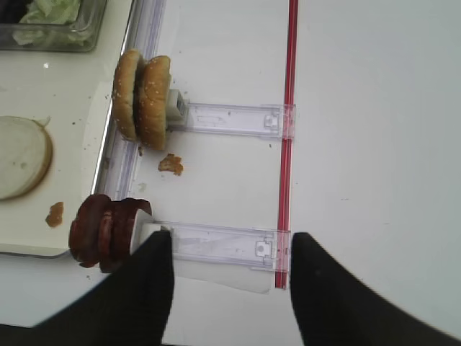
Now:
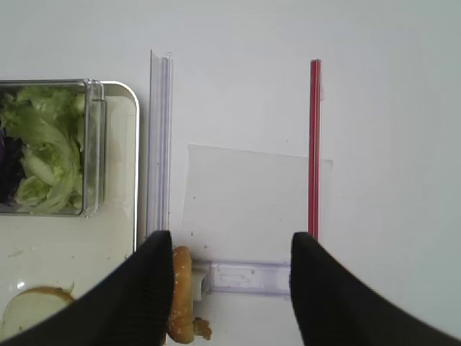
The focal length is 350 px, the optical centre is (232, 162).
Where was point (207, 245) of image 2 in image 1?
[187, 90]
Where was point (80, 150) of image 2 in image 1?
out of view
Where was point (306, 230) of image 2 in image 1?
[283, 80]
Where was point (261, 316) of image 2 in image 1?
[234, 155]
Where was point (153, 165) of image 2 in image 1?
[146, 24]
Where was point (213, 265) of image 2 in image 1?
[191, 108]
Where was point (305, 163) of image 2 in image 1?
[285, 27]
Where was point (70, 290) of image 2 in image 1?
[45, 124]
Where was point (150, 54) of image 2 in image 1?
out of view
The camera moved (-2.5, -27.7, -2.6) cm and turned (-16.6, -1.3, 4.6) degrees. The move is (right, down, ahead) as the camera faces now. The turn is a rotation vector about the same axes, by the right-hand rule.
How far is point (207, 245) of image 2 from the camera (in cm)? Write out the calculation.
Match in image 1: (187, 90)
Lens distortion: small
Corrected for the turn = (187, 90) rotated by (16.6, 1.3, -4.6) degrees = (180, -21)
Parallax in y = -21 - 245 = -266 px
Pixels from centre = -21 - 162 = -183 px
Depth = (focal length * move down - pixels from centre * move ahead) / parallax = (350 * (-27.7) - (-183) * (-2.6)) / (-266) = (-9695 - 475.8) / (-266) = -10170.8 / (-266) = 38.2 cm
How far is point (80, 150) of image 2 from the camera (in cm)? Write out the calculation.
Match in image 1: out of view, so can't triangulate
Depth by eye ~ 36.1 cm
